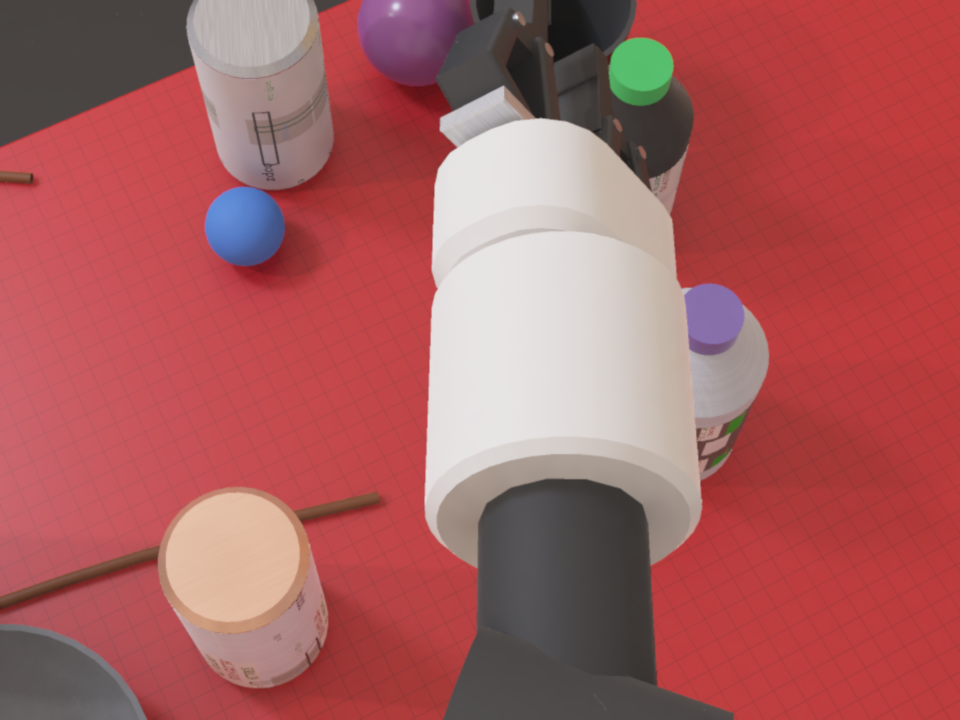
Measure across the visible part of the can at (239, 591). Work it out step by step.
Actual size ≈ 6.3 cm
Edge pixels: (184, 626), (309, 548)
Size in the image = sqrt((309 - 184)^2 + (626 - 548)^2) = 147 px
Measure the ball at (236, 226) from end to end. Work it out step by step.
Actual size ≈ 4.2 cm
Edge pixels: (205, 226), (284, 226)
Size in the image = 284 - 205 = 79 px
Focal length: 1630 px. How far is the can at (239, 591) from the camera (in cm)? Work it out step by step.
Depth = focal length * actual size / size in the image = 1630 * 6.3 / 147 = 69.9 cm
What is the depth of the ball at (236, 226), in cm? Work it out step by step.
Depth = focal length * actual size / size in the image = 1630 * 4.2 / 79 = 86.7 cm
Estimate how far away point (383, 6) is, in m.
0.895
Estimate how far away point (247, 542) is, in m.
0.711
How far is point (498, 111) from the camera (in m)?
0.457
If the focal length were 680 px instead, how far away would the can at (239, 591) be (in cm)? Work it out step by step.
Depth = focal length * actual size / size in the image = 680 * 6.3 / 147 = 29.1 cm
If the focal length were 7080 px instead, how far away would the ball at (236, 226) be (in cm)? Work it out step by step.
Depth = focal length * actual size / size in the image = 7080 * 4.2 / 79 = 376.4 cm
